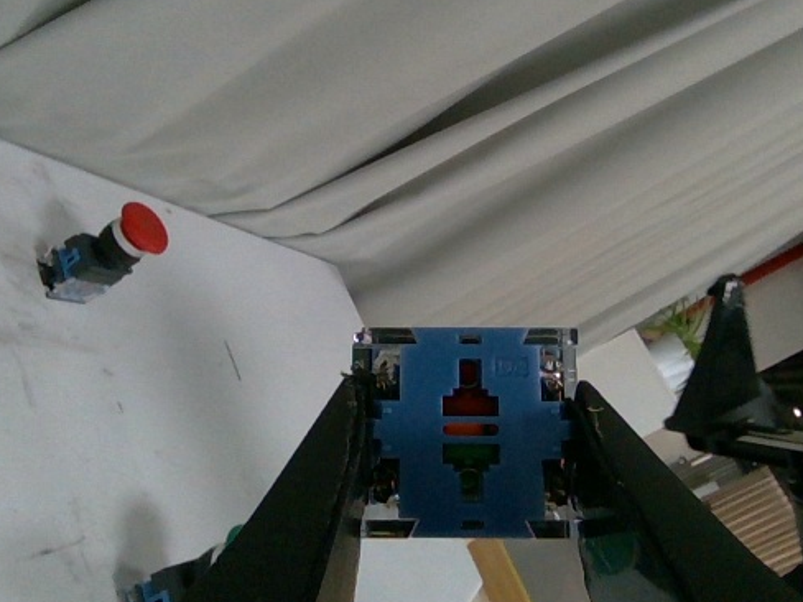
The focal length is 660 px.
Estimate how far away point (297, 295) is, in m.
0.808
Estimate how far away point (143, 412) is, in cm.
44.1
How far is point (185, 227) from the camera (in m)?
0.632
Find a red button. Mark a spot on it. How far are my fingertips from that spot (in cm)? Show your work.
Where the fingertips would meet: at (458, 379), depth ≈ 10.2 cm
Red button: at (142, 227), depth ≈ 41.3 cm
Forward = object depth - fingertip depth = 41.3 - 10.2 = 31.1 cm
Right of the fingertips ≈ -17.2 cm
Down from the fingertips ≈ -3.0 cm
Distance = sqrt(forward^2 + right^2 + down^2) = sqrt(31.1^2 + (-17.2)^2 + (-3.0)^2) = 35.7 cm
